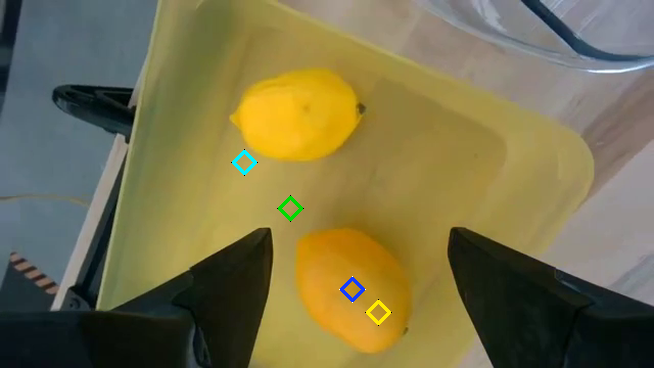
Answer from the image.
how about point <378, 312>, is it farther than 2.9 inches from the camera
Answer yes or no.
yes
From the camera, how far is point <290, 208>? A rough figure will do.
9 inches
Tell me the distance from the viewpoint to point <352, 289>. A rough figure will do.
7 inches
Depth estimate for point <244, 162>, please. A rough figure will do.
9 inches
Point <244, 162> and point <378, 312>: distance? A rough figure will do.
5 inches
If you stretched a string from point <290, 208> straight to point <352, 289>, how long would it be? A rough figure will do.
3 inches
